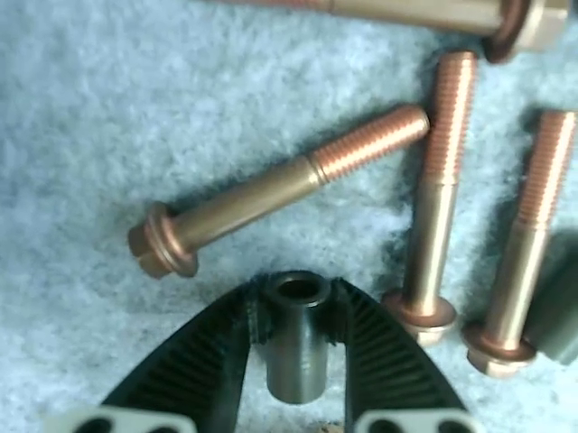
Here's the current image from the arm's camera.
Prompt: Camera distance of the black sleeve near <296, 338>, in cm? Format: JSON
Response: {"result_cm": 10.0}

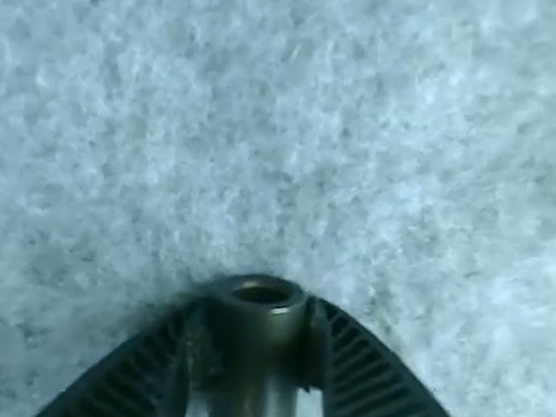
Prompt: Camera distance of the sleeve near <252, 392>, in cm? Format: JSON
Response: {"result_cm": 10.6}

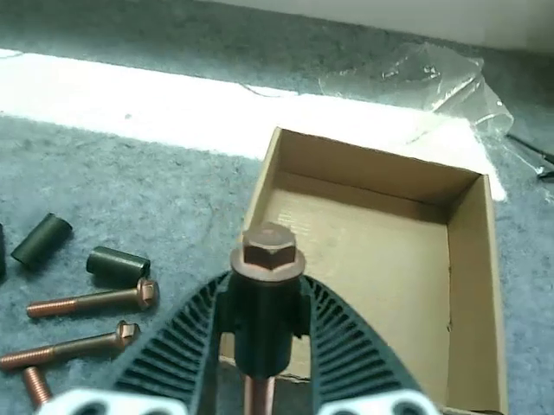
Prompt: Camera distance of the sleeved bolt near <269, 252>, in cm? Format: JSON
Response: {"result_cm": 10.3}

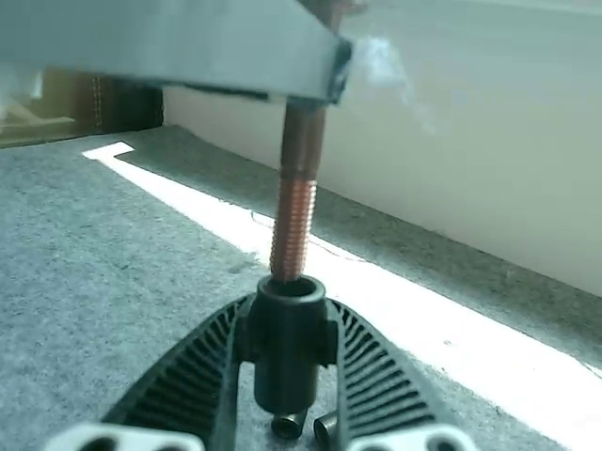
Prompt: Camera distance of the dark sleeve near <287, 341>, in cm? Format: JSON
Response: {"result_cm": 11.0}

